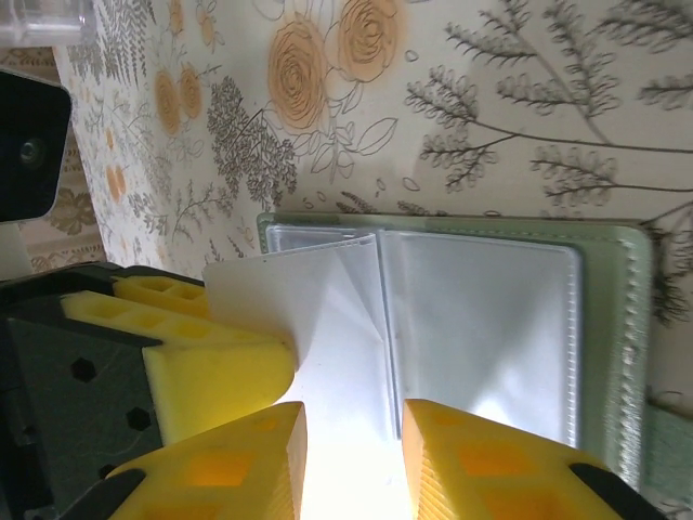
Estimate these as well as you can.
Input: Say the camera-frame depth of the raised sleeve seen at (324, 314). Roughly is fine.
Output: Around 12 centimetres.
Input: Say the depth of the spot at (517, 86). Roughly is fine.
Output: Around 10 centimetres.
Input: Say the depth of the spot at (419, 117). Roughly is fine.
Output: Around 12 centimetres.
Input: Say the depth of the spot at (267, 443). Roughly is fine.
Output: Around 7 centimetres.
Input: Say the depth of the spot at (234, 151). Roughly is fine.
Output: Around 22 centimetres.
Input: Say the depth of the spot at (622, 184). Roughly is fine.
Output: Around 9 centimetres.
